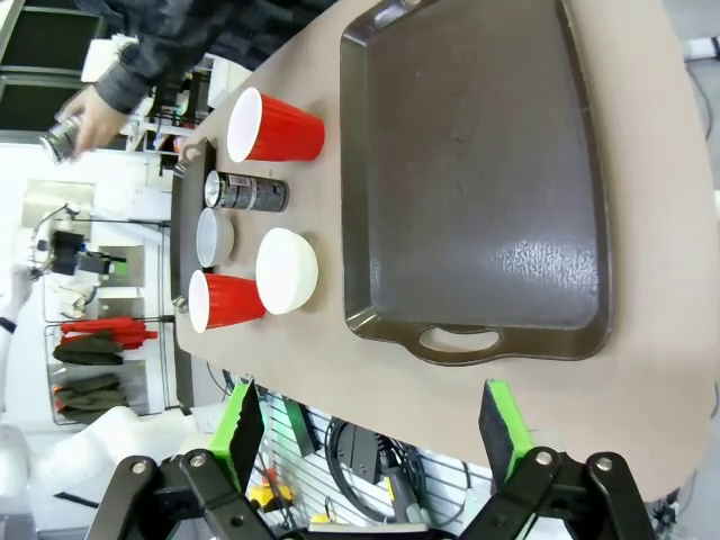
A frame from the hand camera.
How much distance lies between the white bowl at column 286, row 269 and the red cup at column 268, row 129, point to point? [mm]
Approximately 179 millimetres.
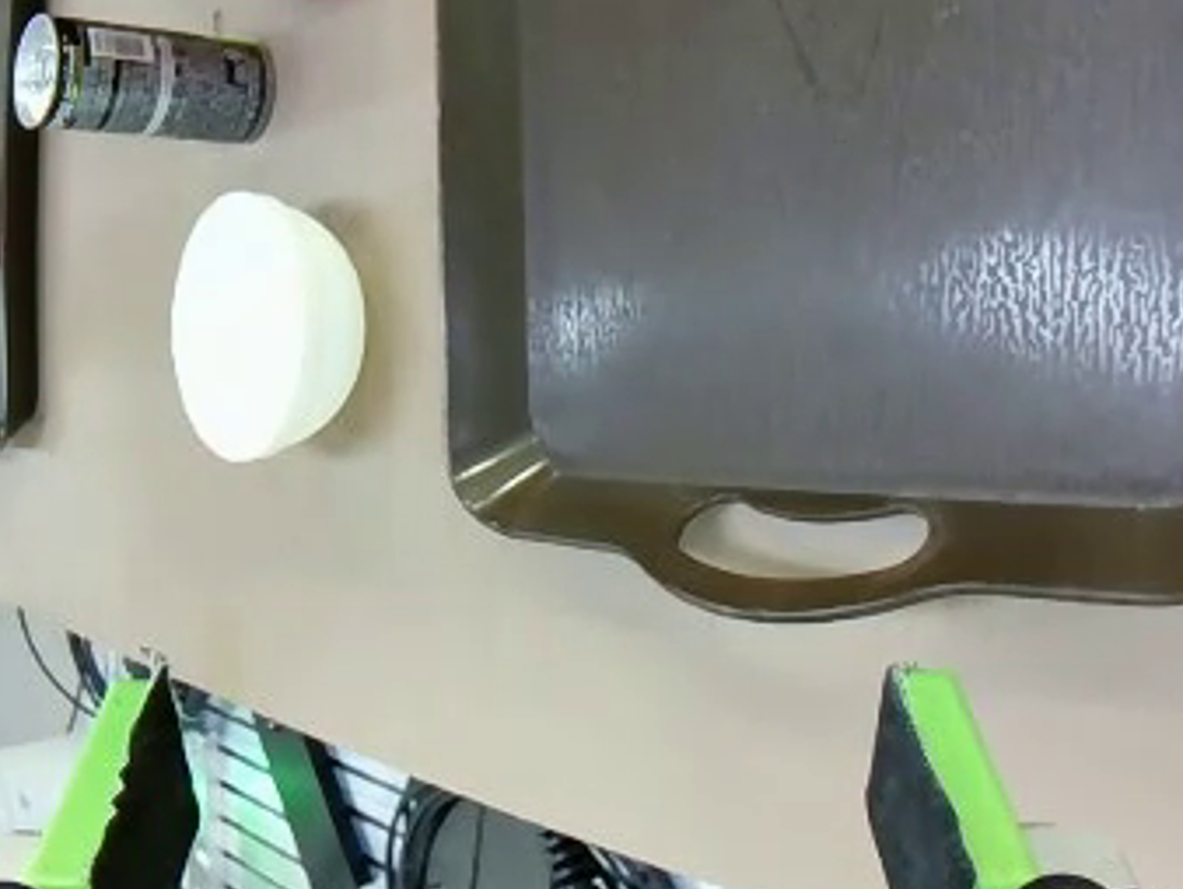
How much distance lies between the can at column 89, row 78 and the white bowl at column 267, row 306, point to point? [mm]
Approximately 134 millimetres.
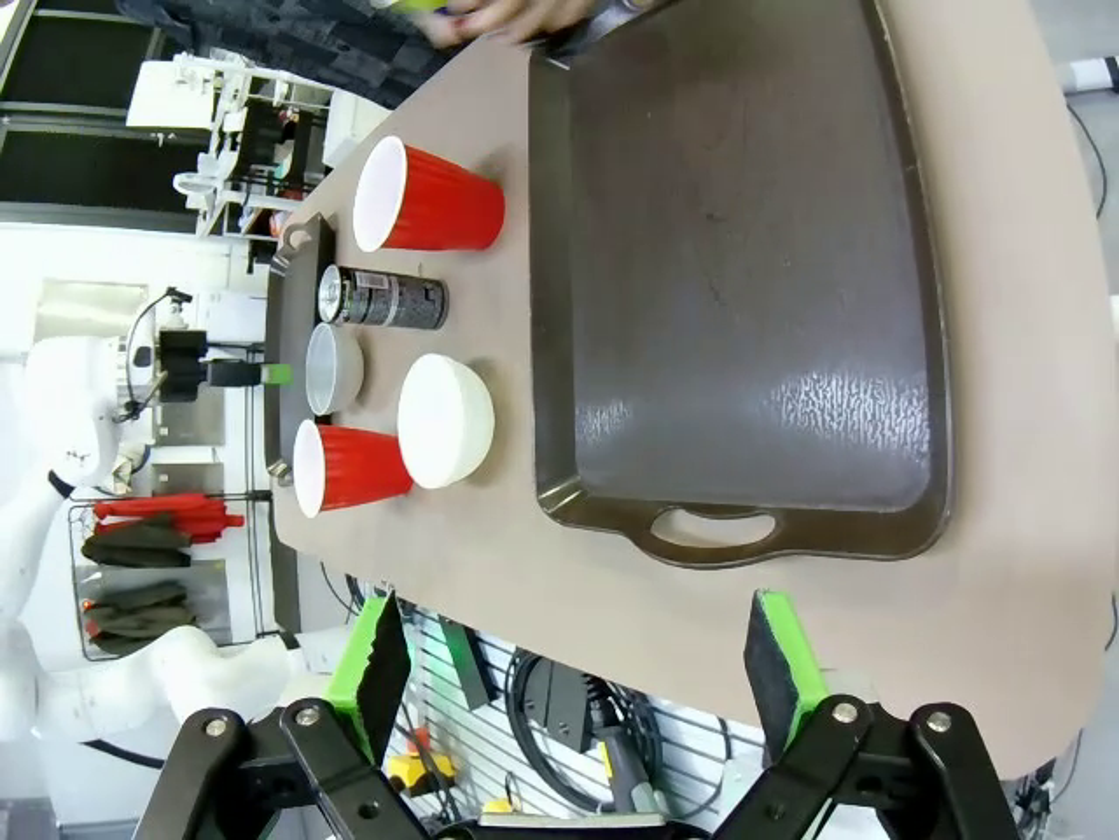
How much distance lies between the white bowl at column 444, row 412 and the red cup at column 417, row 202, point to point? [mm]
Approximately 173 millimetres.
